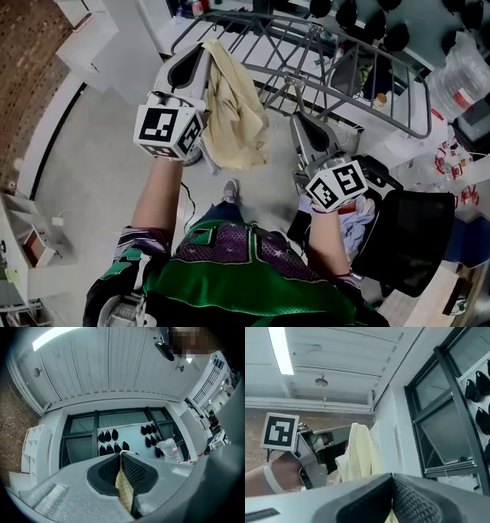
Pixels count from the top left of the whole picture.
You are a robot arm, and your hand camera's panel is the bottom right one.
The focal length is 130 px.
Kindly provide the distance between point 458,382 and point 417,378.
(A) 12.4 centimeters
(B) 24.1 centimeters
(C) 46.8 centimeters
(D) 90.8 centimeters
Answer: D
Estimate, in the real 3D scene, the distance from point 351,347 to point 473,447.
(A) 78.8 centimeters
(B) 48.9 centimeters
(C) 204.4 centimeters
(D) 126.9 centimeters
Answer: C
Work out how far point 481,428 is from the camera's viewpoint.
(A) 89.1 centimeters
(B) 56.9 centimeters
(C) 218.2 centimeters
(D) 139.4 centimeters
Answer: A
Give the depth of point 332,375 relative to the camera.
(A) 233.0 centimeters
(B) 425.5 centimeters
Answer: A
